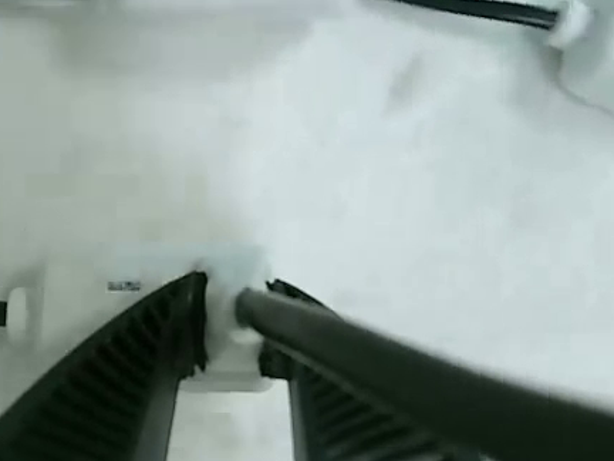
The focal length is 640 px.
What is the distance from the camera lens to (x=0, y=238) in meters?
0.157

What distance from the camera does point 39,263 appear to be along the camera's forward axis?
0.157 m

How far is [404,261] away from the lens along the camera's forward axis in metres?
0.164

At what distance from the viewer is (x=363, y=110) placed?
0.167 m

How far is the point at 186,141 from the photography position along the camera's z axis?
16.2 cm

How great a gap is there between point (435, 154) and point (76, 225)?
9.3 cm

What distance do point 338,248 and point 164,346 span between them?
0.063m

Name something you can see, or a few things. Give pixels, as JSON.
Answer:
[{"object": "black cable", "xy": [466, 397]}]

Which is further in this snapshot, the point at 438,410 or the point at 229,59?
the point at 229,59

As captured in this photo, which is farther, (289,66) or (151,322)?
(289,66)

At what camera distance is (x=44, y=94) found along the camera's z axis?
0.163m

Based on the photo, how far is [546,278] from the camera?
0.551 ft

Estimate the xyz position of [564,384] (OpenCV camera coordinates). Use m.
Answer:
(0.062, 0.037, 0.165)

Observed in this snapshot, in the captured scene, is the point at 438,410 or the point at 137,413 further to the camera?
the point at 137,413

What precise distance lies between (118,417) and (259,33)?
109 mm

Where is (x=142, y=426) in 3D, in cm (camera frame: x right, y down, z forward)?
(-2.4, 2.8, 9.3)

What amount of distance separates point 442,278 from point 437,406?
104 millimetres

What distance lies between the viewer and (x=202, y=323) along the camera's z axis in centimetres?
12.8
